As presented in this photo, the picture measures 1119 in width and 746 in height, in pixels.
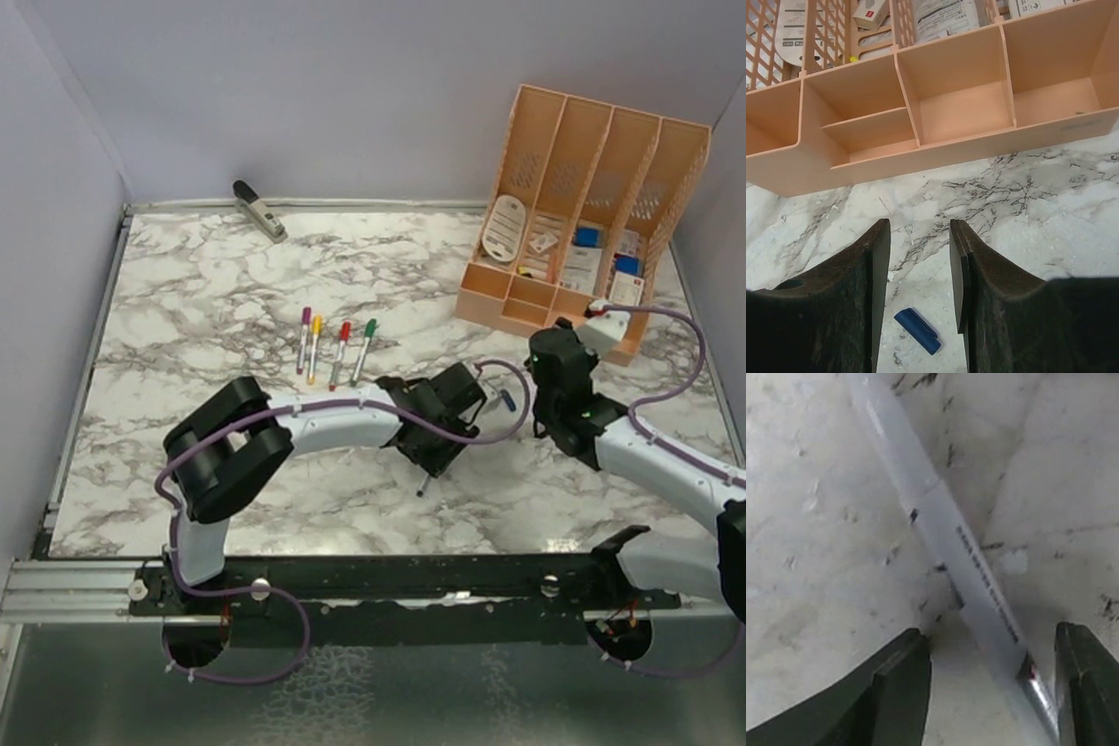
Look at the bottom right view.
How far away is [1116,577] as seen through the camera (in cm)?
14.5

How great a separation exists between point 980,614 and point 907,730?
0.120 feet

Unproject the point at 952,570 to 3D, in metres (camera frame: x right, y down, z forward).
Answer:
(0.005, 0.003, 0.143)

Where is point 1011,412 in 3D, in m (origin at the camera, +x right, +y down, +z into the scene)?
(0.016, -0.029, 0.129)

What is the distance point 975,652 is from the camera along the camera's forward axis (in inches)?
6.04

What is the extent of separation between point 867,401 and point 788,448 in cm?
1.9

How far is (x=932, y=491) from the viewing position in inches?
5.37

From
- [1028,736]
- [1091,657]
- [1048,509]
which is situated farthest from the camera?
[1028,736]

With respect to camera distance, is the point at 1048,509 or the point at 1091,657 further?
the point at 1048,509

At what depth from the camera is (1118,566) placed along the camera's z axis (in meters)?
0.143

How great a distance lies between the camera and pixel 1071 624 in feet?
0.472

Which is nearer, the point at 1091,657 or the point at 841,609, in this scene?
the point at 1091,657

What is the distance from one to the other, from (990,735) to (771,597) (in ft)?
0.208

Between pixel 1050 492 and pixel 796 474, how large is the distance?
5.2 centimetres

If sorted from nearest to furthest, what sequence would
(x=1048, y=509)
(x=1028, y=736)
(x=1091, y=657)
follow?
(x=1091, y=657), (x=1048, y=509), (x=1028, y=736)

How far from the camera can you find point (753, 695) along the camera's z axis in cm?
15.9

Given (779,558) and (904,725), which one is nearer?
(904,725)

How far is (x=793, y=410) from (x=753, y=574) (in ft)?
0.122

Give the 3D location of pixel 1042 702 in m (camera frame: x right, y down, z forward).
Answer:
(0.027, 0.035, 0.160)

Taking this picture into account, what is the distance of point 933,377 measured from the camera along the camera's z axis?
0.126 metres

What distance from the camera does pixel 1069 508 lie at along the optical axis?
0.137 metres

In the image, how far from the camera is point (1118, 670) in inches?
4.27
